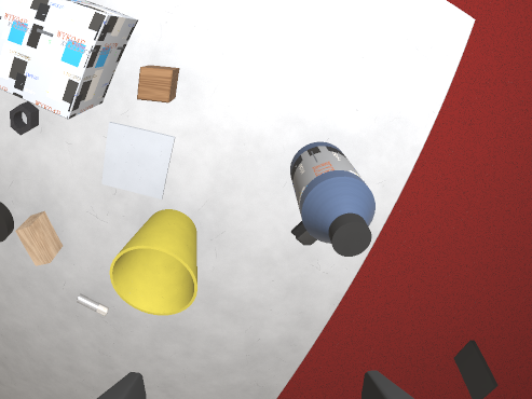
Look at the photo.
Approach-axis distance from fingertips to pixel column 151, row 294, please. I need it in m.
=> Approx. 0.205 m
Is the gripper going to be short of the box at column 51, row 47 even after moving 0.071 m in the direction it points? Yes or no?
=> Yes
teleop check: sideways distance from claw to the box at column 51, row 47 (m)?
=> 0.164 m left
